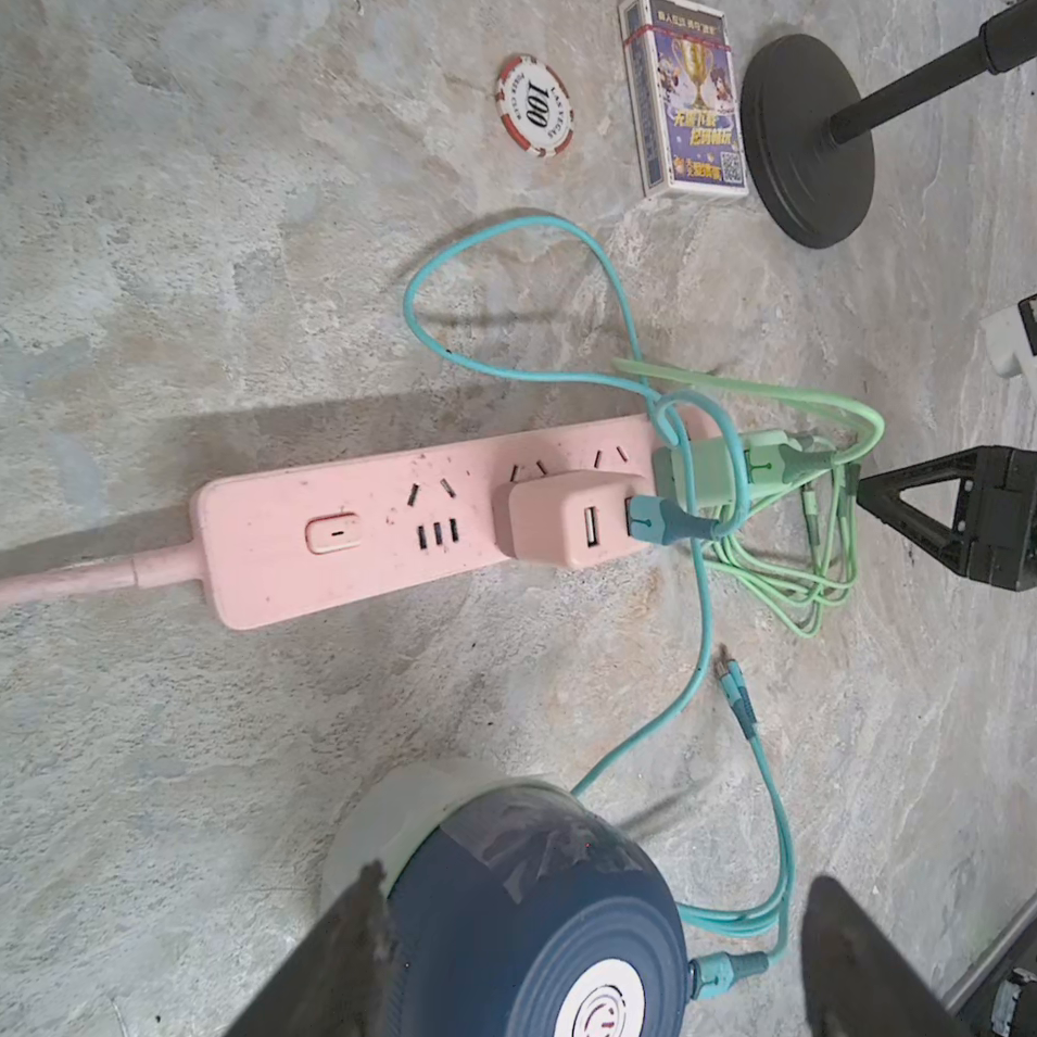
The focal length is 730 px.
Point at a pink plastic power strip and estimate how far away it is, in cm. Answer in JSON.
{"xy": [315, 534], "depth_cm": 22.8}
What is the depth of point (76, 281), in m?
0.216
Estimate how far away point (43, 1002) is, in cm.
20.5
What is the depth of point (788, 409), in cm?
42.1
